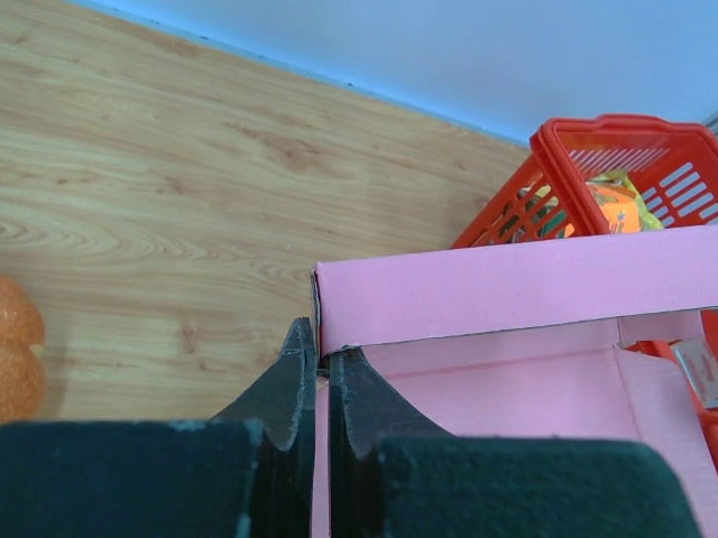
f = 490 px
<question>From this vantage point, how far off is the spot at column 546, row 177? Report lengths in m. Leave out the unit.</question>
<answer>0.465</answer>
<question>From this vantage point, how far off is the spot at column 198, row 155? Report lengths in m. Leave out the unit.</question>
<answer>0.568</answer>
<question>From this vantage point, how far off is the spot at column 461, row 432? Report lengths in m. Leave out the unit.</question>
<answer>0.187</answer>
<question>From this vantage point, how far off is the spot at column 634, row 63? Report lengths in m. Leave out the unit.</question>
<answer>0.769</answer>
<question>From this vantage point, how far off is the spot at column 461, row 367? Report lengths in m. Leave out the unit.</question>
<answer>0.195</answer>
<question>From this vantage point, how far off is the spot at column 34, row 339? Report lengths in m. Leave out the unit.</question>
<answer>0.326</answer>
